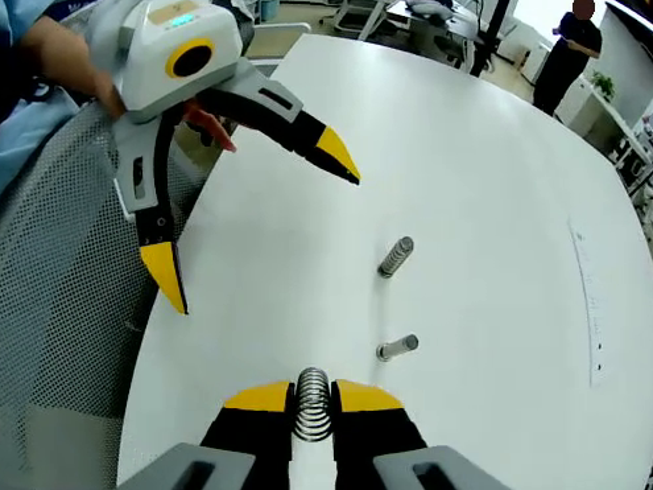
The point at (259, 171) lies at roughly 31.1 centimetres from the camera.
The actual distance between the point at (300, 159) and the point at (94, 295) is close to 27.6 centimetres.
Between the point at (379, 345) and the point at (180, 159), the one that comes first in depth is the point at (379, 345).
The photo places the point at (368, 227) at a depth of 29.1 centimetres.
The nearer to the camera, of the point at (412, 38) and the point at (300, 159), is the point at (300, 159).
Seen from the camera, the point at (94, 295) lies at a depth of 19.2 centimetres.
